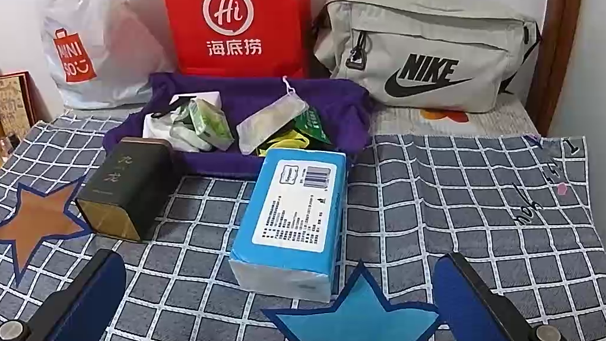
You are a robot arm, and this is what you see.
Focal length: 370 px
Relative to the grey Nike pouch, is the camera's pointing error a rightward one? No
Switching sharp focus from the grey Nike pouch to the blue tissue pack, should the focus distance move nearer or farther? Nearer
If the photo is rotated 90 degrees clockwise, which ends up farther left: the blue tissue pack or the grey Nike pouch? The blue tissue pack
A guess about which side of the blue tissue pack the grey Nike pouch is on turned out correct. Which side was guessed, right or left? Right
If a claw at its widest opening fit the grey Nike pouch with no room to spare, could it pick up the blue tissue pack? Yes
Suppose you set the grey Nike pouch and the blue tissue pack one over the other. Which one could be fully concealed beneath the other, the blue tissue pack or the grey Nike pouch? The blue tissue pack
